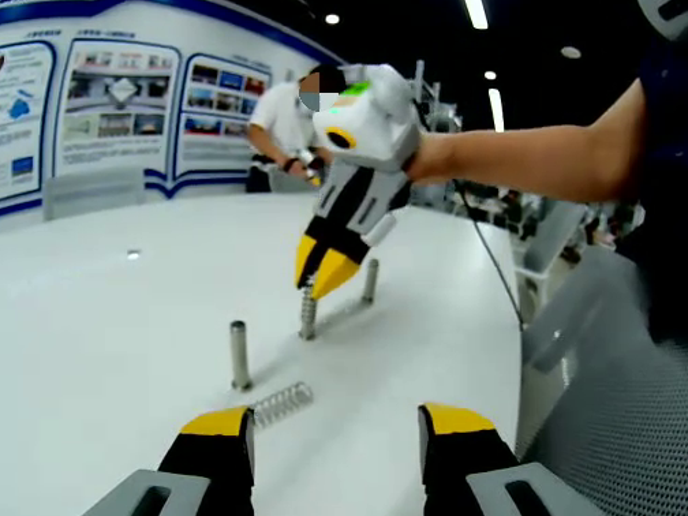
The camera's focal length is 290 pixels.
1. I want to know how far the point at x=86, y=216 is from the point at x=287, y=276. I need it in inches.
31.3 inches
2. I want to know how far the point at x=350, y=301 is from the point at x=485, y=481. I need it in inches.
12.8 inches
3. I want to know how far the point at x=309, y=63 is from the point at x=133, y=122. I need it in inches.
82.4 inches
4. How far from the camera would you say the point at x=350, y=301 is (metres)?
0.372 metres
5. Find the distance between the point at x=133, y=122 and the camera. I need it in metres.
1.514 metres
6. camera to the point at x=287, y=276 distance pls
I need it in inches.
16.6 inches
